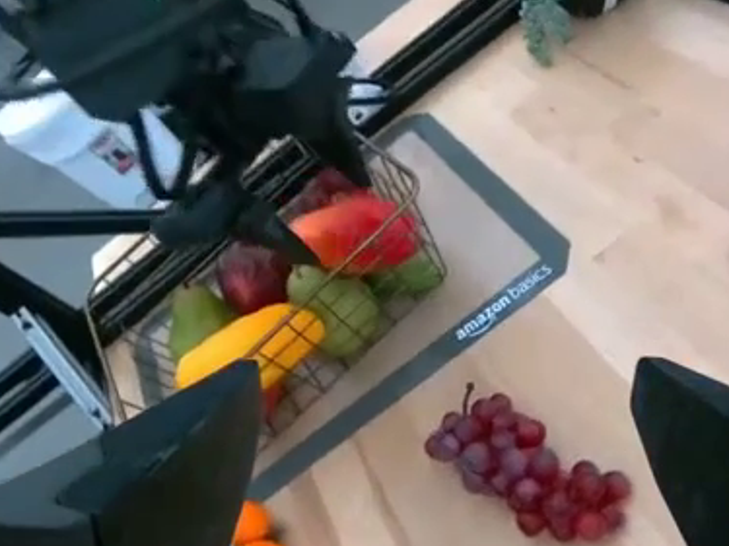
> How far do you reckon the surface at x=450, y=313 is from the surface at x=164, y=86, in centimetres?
30.5 cm
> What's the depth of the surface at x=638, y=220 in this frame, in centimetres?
48.0 cm
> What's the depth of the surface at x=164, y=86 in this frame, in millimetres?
300 mm
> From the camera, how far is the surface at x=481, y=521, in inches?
16.4 in
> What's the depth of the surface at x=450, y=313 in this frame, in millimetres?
524 mm
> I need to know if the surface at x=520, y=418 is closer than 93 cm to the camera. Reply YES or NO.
YES
